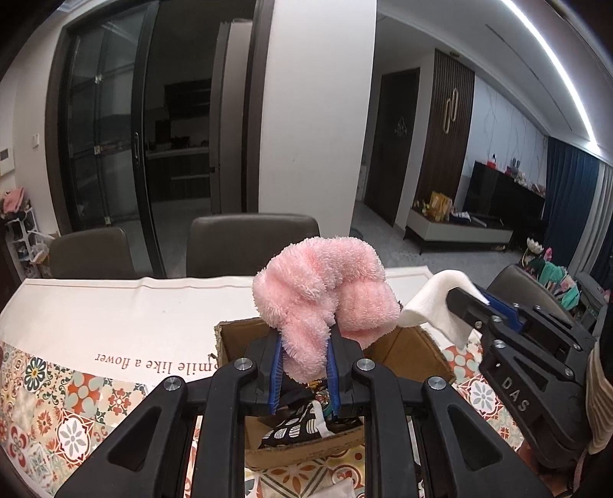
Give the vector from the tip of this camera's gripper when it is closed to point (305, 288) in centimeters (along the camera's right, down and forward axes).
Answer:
(0.1, -2.3, -2.9)

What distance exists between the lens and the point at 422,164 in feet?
7.087

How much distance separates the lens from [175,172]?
2740 mm

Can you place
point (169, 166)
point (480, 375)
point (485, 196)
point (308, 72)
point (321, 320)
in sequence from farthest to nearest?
point (169, 166) > point (485, 196) > point (308, 72) > point (480, 375) > point (321, 320)

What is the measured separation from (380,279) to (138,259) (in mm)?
1844

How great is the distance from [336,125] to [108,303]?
4.252 ft

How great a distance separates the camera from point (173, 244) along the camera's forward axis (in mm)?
2032

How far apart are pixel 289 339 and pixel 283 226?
0.549m

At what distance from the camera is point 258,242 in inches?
24.32

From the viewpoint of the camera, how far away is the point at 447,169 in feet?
7.194

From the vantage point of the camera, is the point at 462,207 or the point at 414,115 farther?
the point at 462,207

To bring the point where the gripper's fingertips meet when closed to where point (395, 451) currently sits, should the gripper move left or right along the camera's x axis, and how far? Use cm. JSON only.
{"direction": "right", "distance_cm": 2.3}

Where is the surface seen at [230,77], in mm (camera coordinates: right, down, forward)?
(-432, -1078, 1031)

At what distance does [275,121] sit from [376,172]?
248.1 centimetres

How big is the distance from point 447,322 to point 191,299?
489mm

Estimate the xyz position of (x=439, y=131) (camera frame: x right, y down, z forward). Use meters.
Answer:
(1.444, -1.382, 1.930)

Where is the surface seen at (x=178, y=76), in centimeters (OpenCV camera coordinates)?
(-172.2, -254.0, 214.8)

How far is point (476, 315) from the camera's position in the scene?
4.54 inches

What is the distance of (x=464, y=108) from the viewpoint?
178.4 centimetres

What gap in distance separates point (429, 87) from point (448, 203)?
1.311 m

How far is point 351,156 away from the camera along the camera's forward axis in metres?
1.261

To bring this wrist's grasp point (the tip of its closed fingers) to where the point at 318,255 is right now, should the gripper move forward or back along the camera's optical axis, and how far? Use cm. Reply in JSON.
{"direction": "back", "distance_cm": 2.1}

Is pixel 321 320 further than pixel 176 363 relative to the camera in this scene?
No

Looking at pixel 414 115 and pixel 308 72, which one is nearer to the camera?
pixel 308 72

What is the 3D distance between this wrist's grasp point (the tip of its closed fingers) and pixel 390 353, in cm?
24.5

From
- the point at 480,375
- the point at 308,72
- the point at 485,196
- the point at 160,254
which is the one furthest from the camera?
the point at 485,196

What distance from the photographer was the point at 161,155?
255.0cm
